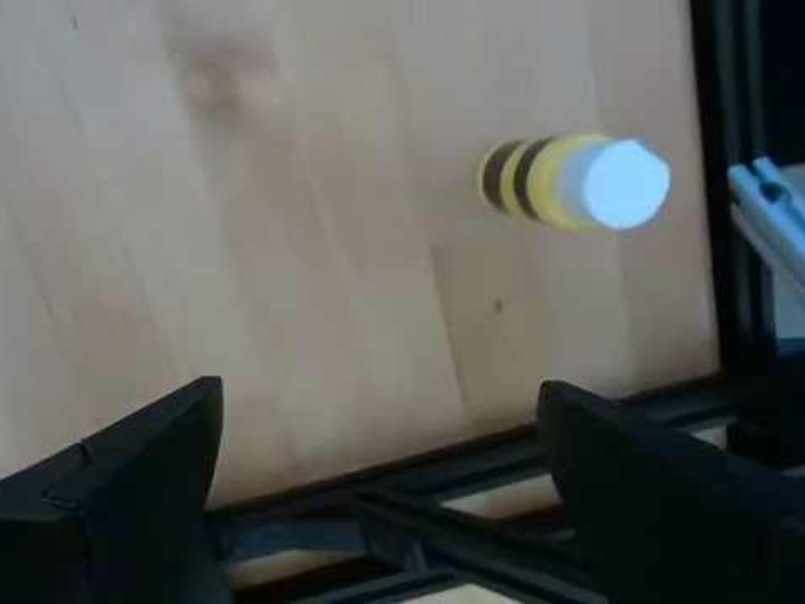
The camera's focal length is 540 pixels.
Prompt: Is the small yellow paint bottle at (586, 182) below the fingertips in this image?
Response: no

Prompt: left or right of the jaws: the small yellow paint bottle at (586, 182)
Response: right

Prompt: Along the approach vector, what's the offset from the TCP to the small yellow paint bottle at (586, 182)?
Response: 2.9 inches

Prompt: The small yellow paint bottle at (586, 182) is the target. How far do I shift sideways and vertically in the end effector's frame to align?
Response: 2.7 inches right, 1.4 inches up

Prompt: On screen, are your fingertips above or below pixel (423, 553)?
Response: above

